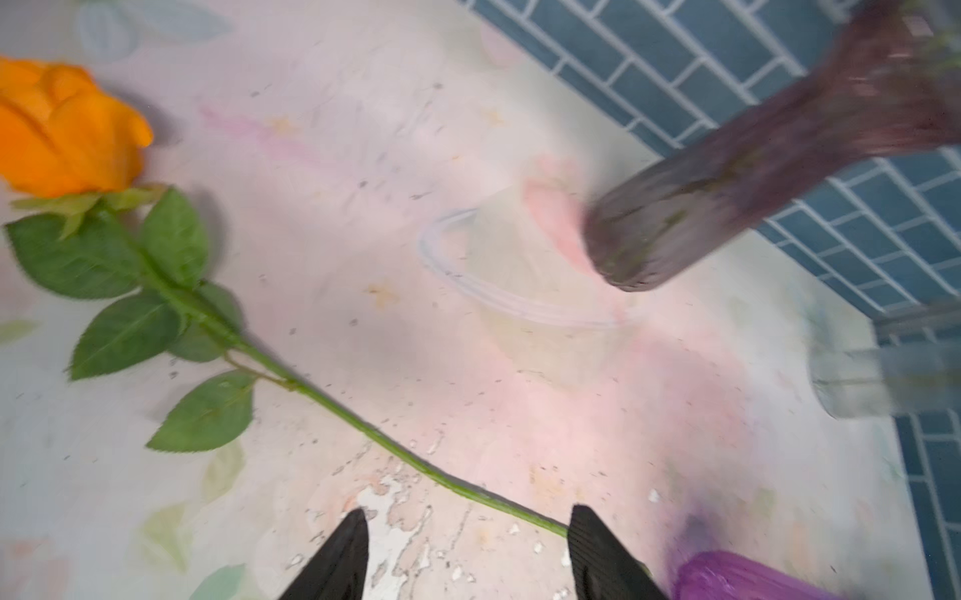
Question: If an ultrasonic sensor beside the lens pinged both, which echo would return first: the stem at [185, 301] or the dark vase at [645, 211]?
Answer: the stem

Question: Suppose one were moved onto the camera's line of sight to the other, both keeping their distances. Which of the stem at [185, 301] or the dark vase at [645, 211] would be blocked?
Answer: the dark vase

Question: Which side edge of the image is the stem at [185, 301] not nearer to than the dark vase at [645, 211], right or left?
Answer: right

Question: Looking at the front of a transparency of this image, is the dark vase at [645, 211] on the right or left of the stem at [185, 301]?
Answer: right

